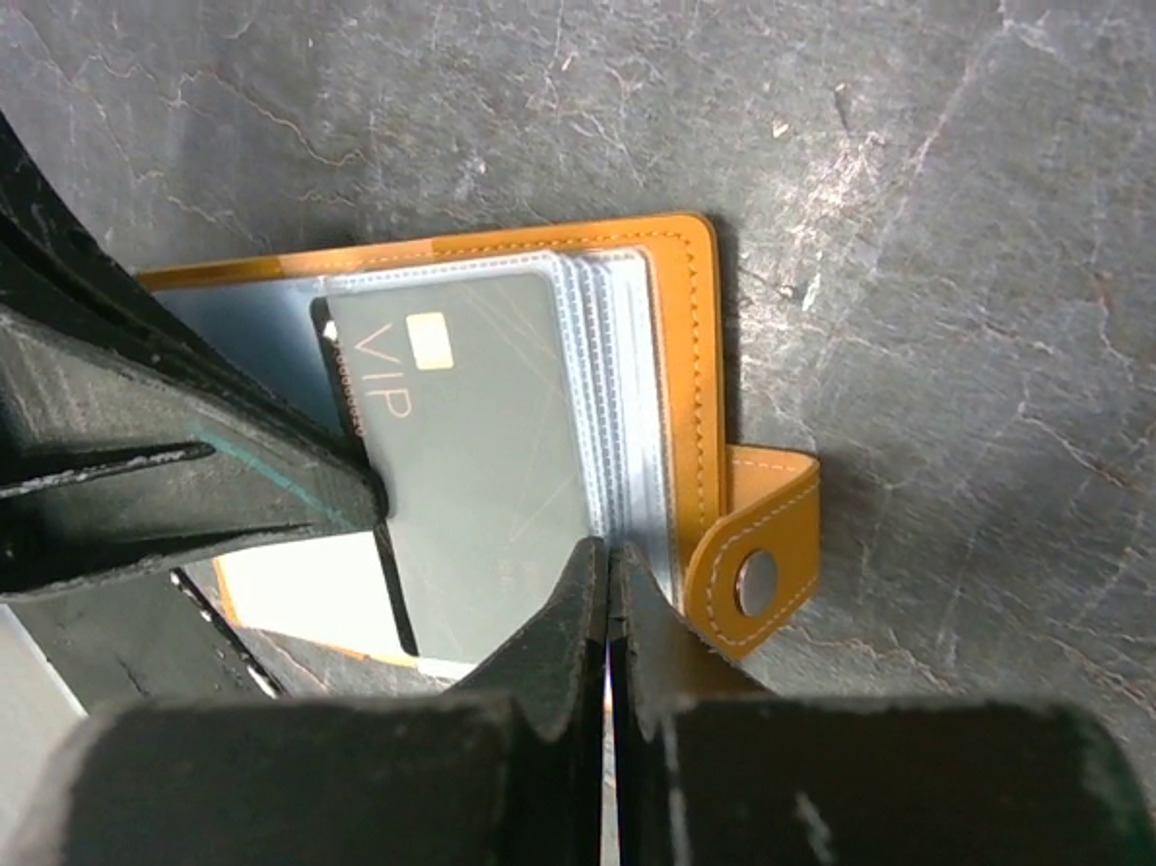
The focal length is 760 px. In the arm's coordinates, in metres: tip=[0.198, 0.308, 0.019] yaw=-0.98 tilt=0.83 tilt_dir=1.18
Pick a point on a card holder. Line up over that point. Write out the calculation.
Card holder: pixel (745, 509)
Going straight down, the gripper lands at: (633, 543)
Gap right in the picture ≈ 0.033 m
Gap up in the picture ≈ 0.017 m
Picture right, in the arm's axes = (cos(yaw), sin(yaw)) = (cos(-0.98), sin(-0.98)) = (0.557, -0.830)
Picture up, in the arm's axes = (-sin(yaw), cos(yaw)) = (0.830, 0.557)
Move = gap right · picture right + gap up · picture up = 0.033 · (0.557, -0.830) + 0.017 · (0.830, 0.557) = (0.032, -0.018) m
Target = tip + move = (0.198, 0.308) + (0.032, -0.018) = (0.230, 0.290) m
Length of the move = √(0.032² + (-0.018)²) = 0.037 m
Lined up already (within 0.02 m)? 0.037 ≥ 0.02, so no
